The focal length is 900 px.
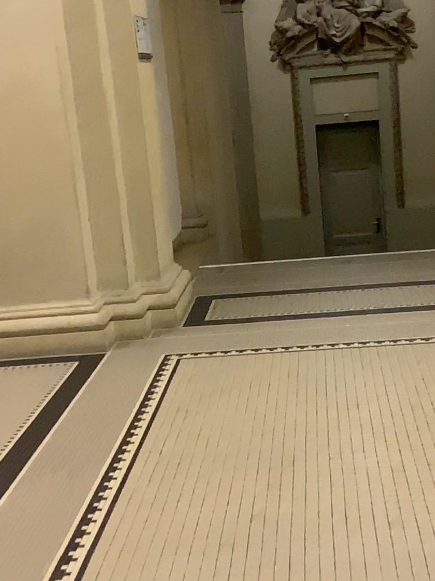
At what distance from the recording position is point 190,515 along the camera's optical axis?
10.1 feet

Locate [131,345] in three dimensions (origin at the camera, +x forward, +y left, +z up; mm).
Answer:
(5020, 470, -298)

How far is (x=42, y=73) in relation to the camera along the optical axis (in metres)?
4.81

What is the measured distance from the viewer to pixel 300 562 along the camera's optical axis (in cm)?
274

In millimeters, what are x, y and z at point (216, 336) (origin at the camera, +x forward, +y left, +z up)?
(5016, 6, -254)

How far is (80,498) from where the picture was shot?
130 inches

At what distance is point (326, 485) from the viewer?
10.5ft

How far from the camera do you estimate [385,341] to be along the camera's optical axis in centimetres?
471

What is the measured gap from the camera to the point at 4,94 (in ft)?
15.8

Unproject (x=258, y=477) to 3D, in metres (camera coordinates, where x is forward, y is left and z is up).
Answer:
(3.31, -0.15, -0.67)

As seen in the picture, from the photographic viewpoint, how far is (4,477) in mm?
3535

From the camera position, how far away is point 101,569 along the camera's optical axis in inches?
111
